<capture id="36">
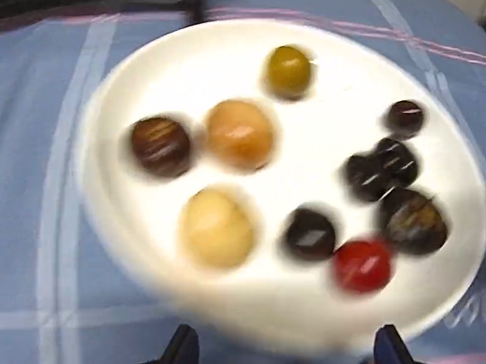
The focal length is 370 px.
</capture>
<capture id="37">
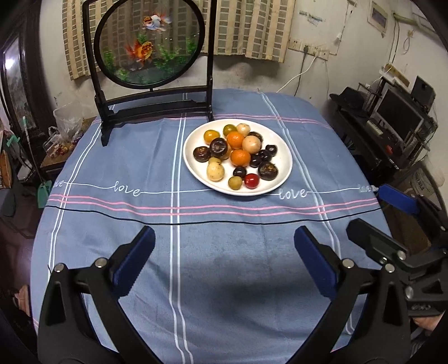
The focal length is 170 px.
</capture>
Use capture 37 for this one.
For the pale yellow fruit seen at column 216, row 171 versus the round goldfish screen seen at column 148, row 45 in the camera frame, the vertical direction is down.
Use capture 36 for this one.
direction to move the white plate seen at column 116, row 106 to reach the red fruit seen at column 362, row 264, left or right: right
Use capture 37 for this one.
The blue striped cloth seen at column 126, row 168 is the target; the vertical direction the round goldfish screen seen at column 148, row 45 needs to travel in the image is down.
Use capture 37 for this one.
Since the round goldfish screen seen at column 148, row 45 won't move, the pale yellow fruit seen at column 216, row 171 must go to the left in the image to meet it.
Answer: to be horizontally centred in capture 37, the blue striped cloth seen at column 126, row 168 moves right.
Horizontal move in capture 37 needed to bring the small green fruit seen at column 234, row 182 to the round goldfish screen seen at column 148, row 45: left.
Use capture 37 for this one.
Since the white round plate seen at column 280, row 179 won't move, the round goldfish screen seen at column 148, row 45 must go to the right in the image to meet it.
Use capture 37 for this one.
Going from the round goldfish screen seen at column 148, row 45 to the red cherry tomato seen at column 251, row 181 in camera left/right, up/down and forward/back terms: 24.8 cm to the right, 34.6 cm down and 2.9 cm forward.
